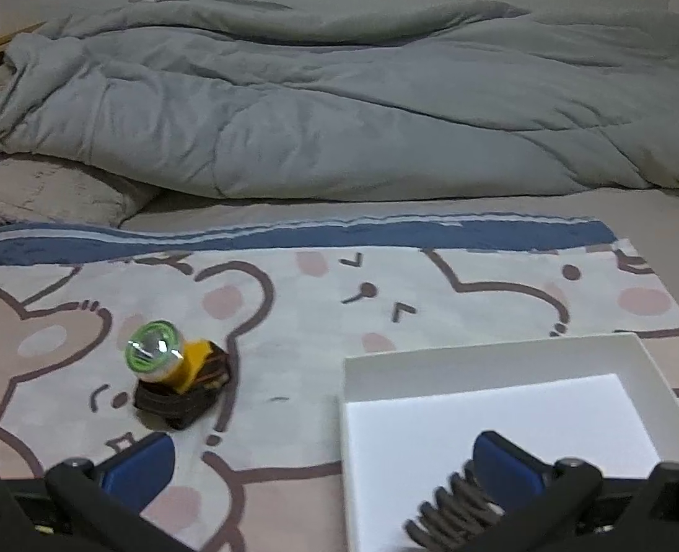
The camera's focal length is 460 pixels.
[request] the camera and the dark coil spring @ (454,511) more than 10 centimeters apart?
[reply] yes
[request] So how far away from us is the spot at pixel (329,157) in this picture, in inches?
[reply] Close to 25.3 inches.
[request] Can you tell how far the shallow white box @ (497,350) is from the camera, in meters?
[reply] It's 0.357 meters away.
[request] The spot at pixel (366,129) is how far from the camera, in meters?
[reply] About 0.653 meters.
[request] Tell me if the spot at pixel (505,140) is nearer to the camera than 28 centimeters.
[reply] no
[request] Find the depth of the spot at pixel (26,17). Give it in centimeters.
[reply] About 91.3 centimeters.
